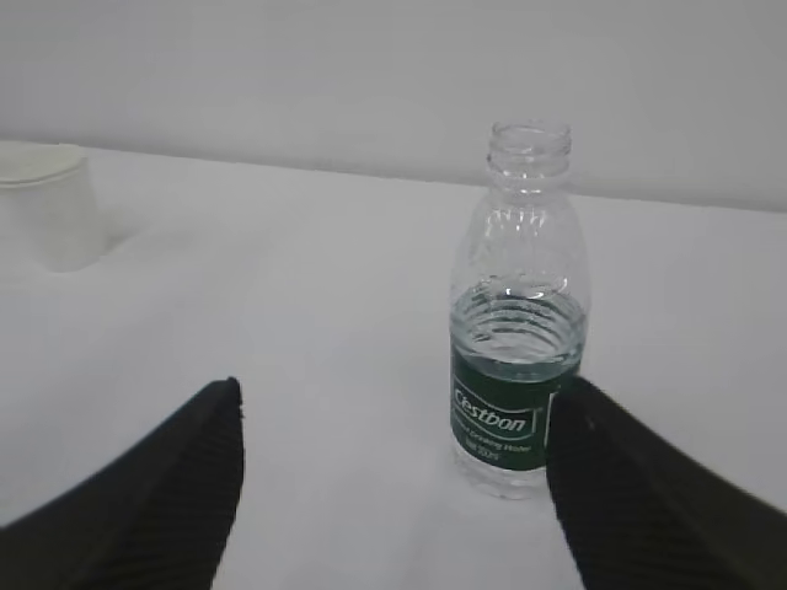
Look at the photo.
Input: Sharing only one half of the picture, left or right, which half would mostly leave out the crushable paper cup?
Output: Right
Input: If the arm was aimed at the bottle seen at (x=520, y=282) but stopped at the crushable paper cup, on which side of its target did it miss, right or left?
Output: Left
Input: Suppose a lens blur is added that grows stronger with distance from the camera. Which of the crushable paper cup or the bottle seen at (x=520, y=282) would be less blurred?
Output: The bottle
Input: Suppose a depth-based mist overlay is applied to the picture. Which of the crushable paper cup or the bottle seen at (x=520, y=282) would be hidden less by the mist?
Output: The bottle
